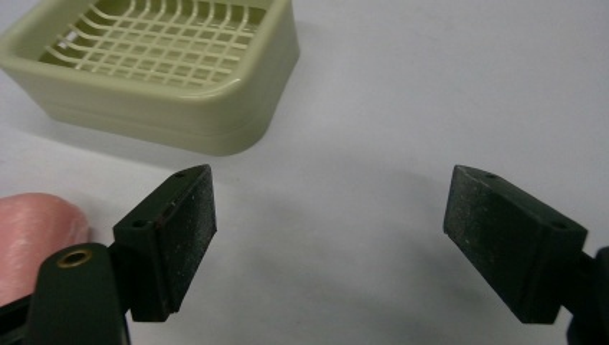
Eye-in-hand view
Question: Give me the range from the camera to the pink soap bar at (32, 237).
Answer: About 96 millimetres

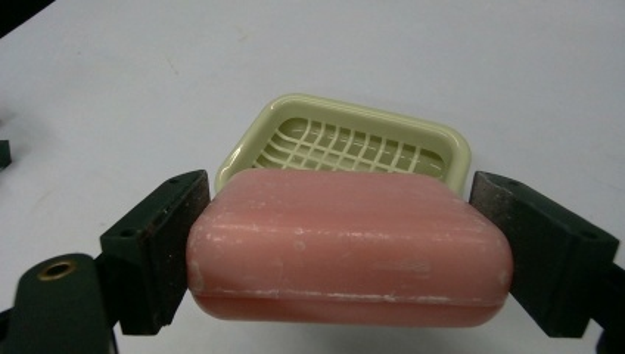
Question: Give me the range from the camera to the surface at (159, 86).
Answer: About 293 millimetres

